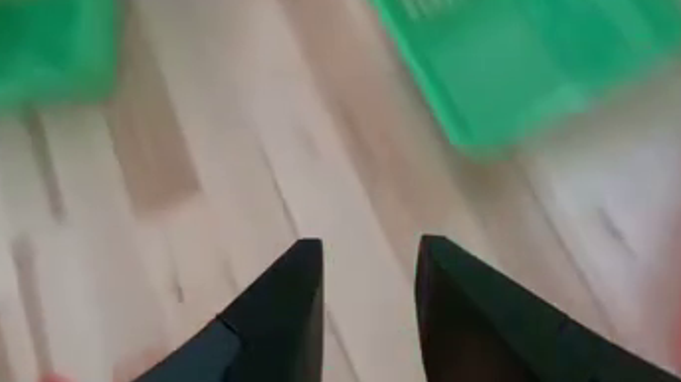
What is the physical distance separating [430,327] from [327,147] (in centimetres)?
27.6

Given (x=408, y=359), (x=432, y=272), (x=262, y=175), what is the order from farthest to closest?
(x=262, y=175)
(x=408, y=359)
(x=432, y=272)

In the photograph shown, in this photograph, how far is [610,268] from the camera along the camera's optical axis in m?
0.32

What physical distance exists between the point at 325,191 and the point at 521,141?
0.11 metres

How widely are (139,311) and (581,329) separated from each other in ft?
1.11

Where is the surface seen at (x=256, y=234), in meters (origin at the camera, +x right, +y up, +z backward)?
(-0.048, -0.025, -0.367)

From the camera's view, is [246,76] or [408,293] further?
[246,76]

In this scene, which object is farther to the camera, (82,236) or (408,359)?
(82,236)

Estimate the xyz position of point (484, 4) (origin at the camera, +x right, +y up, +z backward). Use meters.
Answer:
(0.081, 0.106, -0.361)

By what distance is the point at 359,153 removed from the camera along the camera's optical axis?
0.36m

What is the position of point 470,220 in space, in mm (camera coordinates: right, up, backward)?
(68, -15, -339)

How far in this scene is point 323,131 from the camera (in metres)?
0.37

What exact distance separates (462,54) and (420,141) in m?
0.06

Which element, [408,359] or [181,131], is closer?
[408,359]

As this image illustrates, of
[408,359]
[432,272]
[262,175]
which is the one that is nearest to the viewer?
[432,272]

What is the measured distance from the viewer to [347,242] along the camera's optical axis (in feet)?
1.16

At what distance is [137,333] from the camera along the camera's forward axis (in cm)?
37.0

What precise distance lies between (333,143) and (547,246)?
12.8 centimetres

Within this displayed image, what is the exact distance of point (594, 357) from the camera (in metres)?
0.07

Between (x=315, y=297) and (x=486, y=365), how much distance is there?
0.02 m

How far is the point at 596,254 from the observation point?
32.0 cm

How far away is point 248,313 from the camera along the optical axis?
75 millimetres

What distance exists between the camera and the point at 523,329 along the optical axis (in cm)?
7.3
